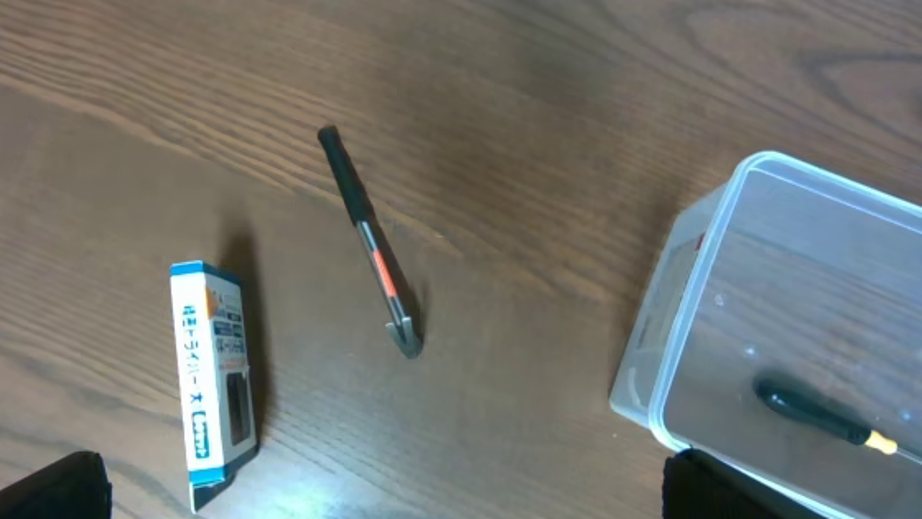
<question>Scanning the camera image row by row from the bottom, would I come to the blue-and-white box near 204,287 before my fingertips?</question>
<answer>No.</answer>
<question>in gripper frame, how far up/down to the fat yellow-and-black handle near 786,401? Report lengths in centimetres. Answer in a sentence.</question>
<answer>You'd move 17.0 cm down.</answer>
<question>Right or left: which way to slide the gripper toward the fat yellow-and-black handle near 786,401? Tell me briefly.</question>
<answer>Right, judging by the image.</answer>
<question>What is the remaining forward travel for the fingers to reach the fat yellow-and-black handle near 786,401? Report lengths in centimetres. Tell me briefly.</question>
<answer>Around 23.8 cm forward.</answer>
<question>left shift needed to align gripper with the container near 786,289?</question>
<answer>no</answer>
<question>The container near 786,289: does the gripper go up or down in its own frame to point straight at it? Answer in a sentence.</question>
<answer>You'd move down.</answer>
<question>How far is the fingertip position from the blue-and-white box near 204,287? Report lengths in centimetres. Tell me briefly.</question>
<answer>26.2 cm away.</answer>
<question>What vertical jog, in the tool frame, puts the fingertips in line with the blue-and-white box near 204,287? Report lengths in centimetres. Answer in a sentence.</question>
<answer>It's 7.1 cm down in the gripper's frame.</answer>
